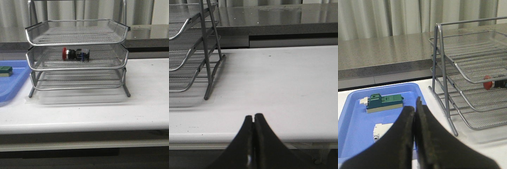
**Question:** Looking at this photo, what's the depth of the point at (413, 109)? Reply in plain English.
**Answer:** Its depth is about 114mm.

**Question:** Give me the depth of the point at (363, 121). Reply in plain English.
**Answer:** Somewhere near 525mm.

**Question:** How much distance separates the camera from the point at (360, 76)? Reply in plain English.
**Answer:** About 699mm.

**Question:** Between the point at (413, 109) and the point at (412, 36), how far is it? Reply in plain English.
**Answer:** It's about 1104mm.

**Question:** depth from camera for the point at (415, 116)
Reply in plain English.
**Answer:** It's 112mm away.

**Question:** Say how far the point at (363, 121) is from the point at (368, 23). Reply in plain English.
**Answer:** I get 818mm.

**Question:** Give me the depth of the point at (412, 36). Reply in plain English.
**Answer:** 1160mm or so.

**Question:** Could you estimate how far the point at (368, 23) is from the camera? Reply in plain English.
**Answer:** Somewhere near 1130mm.

